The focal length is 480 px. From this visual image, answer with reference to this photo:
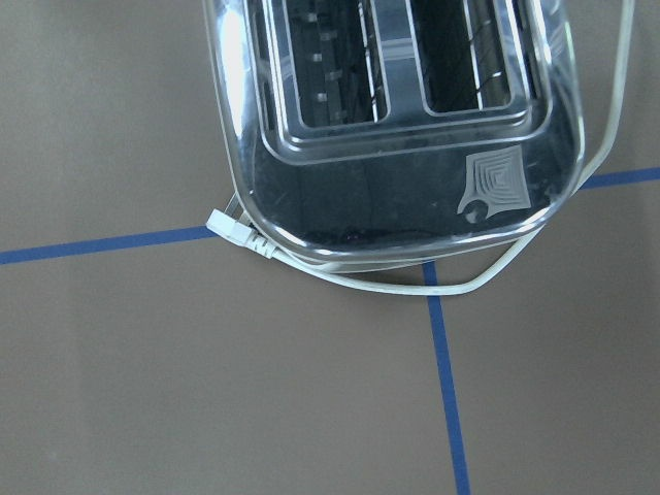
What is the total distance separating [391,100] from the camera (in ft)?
0.660

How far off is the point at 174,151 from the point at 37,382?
0.693 feet

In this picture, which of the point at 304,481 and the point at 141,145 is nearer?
the point at 304,481

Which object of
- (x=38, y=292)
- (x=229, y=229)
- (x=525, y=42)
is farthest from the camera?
(x=38, y=292)

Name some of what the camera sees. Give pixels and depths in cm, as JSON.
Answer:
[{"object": "chrome toaster", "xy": [414, 196], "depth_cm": 19.7}]

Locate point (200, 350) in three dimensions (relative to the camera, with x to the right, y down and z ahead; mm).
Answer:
(-101, 79, 375)

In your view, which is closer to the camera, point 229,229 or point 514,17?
point 514,17

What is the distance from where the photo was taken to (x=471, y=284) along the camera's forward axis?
1.230ft

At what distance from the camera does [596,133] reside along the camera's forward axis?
38.8 centimetres

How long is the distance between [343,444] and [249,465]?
0.244 ft

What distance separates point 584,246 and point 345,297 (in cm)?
19.4

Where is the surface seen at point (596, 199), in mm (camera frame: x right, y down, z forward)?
(214, -40, 384)

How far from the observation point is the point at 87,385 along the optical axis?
37.3cm

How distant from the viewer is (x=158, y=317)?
1.238 ft

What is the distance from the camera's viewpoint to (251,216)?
7.98 inches

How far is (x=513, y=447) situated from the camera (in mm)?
367

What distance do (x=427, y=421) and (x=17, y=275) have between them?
0.344m

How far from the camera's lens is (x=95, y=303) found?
1.243 ft
